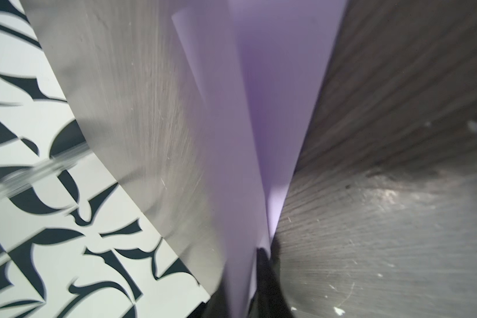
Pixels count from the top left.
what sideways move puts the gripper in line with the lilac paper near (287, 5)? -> 0.014 m to the right
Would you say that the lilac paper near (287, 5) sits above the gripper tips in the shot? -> yes
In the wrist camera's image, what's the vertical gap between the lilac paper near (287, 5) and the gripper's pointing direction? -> 0.097 m up
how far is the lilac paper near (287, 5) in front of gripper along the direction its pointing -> 0.014 m
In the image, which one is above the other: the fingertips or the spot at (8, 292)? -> the fingertips
